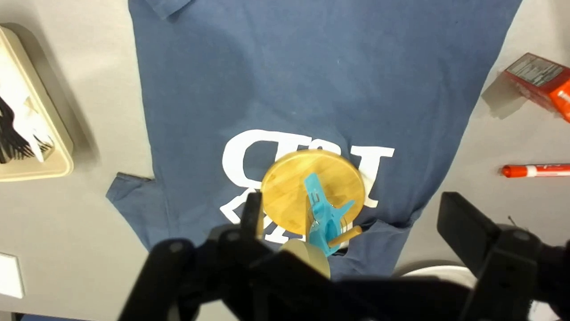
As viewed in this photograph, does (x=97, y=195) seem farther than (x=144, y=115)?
Yes

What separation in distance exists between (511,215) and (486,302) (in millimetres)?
541

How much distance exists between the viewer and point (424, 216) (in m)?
0.529

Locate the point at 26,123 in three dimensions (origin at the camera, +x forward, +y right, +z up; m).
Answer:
(0.460, -0.366, 0.053)

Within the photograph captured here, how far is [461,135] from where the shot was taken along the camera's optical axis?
44.7 cm

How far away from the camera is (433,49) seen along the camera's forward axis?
0.385 m

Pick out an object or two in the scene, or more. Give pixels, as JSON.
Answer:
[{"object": "tape", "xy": [309, 255]}]

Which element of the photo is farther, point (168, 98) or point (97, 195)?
point (97, 195)

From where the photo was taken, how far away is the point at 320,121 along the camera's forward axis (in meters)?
0.451

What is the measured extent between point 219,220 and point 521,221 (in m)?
0.492

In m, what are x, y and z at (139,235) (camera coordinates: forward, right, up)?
(0.586, -0.263, -0.132)

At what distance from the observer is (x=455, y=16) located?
0.361 metres

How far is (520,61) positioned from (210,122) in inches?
15.38

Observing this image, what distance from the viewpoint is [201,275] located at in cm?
11.2

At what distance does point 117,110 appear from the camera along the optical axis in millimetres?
474

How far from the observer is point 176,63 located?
43.2 cm

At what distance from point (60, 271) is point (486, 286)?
793 millimetres

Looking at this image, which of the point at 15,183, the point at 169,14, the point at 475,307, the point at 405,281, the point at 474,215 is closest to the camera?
the point at 475,307
